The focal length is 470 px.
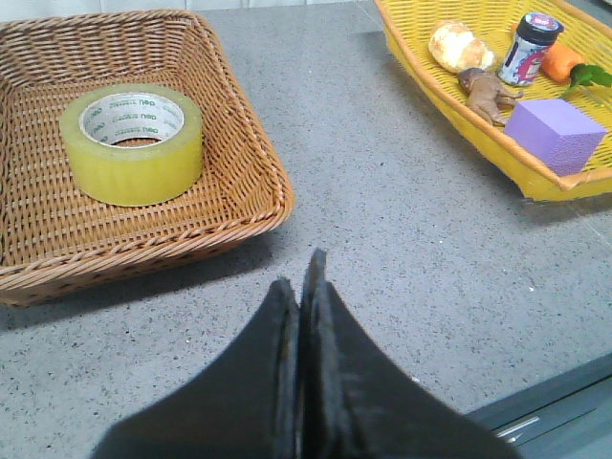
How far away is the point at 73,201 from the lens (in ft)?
1.295

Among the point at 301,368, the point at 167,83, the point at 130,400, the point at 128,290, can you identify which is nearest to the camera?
the point at 301,368

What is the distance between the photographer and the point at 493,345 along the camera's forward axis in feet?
1.142

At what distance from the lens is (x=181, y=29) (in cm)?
53.2

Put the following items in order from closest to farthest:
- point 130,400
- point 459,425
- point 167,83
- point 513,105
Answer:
point 459,425
point 130,400
point 167,83
point 513,105

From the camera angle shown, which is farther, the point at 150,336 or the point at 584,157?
the point at 584,157

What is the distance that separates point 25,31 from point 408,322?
470mm

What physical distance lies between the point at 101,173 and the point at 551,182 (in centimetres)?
36.1

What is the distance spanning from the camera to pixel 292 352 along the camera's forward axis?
0.093m

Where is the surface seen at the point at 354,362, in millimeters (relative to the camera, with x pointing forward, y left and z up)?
(79, -8, -26)

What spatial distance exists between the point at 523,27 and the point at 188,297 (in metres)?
0.499

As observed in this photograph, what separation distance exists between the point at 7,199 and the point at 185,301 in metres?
0.178

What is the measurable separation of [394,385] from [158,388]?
0.884ft

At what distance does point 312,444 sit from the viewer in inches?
3.18

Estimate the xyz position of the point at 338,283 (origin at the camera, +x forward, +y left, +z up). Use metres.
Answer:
(0.374, -0.025, -0.060)

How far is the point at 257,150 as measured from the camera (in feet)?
1.244

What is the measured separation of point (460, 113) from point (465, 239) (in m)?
0.126

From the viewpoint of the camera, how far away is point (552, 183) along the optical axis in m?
0.380

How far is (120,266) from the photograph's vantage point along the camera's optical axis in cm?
29.5

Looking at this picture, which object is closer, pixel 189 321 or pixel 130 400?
pixel 130 400

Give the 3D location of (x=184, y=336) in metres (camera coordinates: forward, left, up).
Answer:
(0.330, 0.086, -0.090)

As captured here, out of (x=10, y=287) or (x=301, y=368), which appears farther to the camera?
(x=10, y=287)

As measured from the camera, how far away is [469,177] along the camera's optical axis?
483 mm
